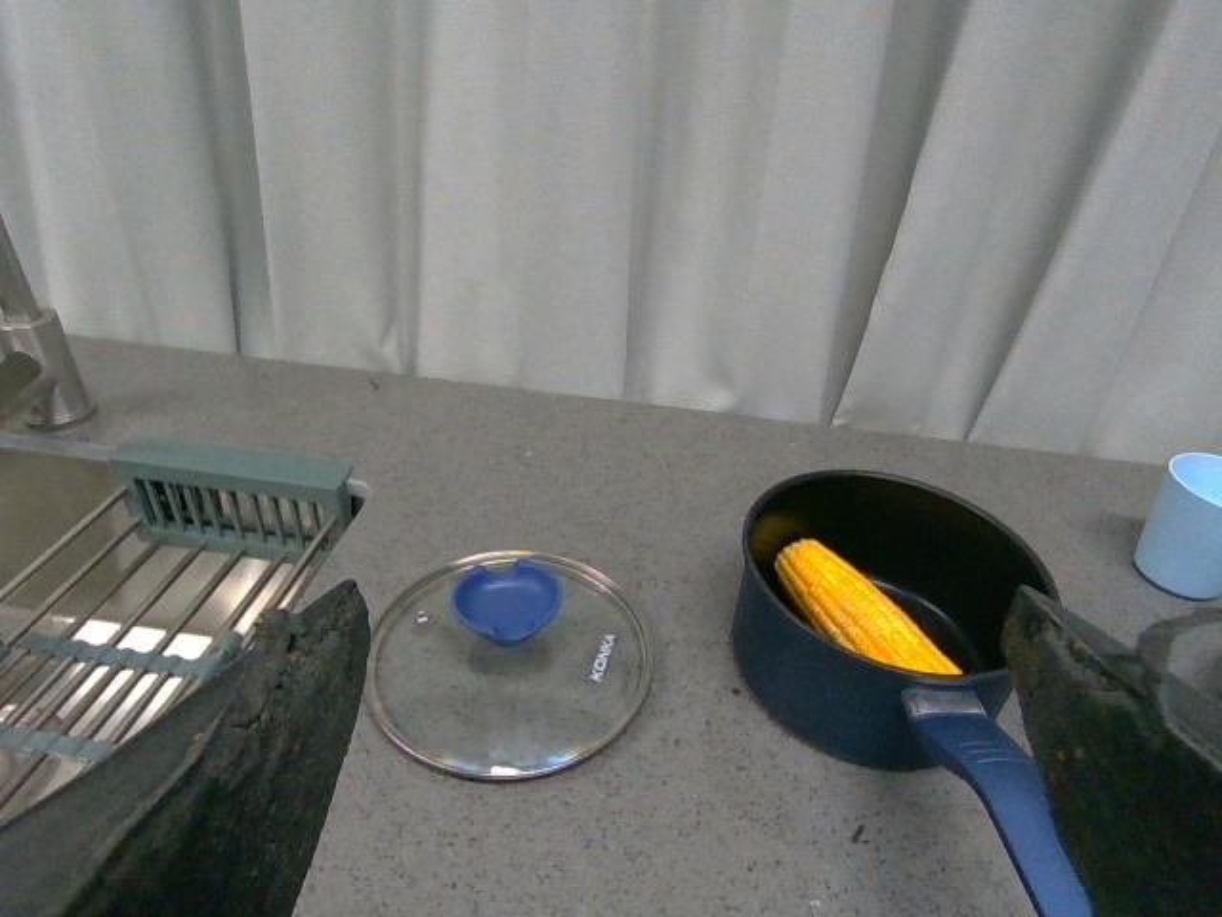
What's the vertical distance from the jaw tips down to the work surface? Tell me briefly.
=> The tips are 27.7 cm up.
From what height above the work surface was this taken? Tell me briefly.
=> It's 34.8 cm up.
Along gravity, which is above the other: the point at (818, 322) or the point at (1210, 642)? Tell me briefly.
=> It's the point at (818, 322).
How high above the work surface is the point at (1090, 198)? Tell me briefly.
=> Its height is 22.8 cm.
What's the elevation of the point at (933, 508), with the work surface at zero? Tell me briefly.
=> It's 7.7 cm up.
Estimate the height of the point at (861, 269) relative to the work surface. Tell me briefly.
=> It's 15.0 cm up.
